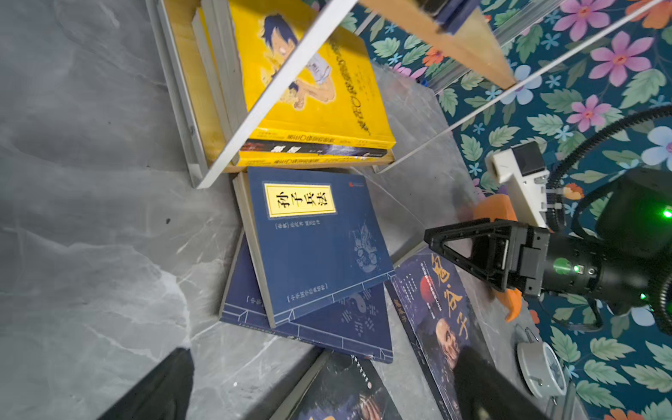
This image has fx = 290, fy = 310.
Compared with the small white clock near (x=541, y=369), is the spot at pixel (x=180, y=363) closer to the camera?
Yes.
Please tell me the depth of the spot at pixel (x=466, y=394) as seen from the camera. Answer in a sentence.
Relative to the camera, the spot at pixel (x=466, y=394) sits at a depth of 9.3 centimetres.
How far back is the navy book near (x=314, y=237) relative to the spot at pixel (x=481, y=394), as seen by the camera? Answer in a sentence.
The distance from the camera to the navy book near (x=314, y=237) exceeds that to the spot at pixel (x=481, y=394) by 21.1 centimetres.
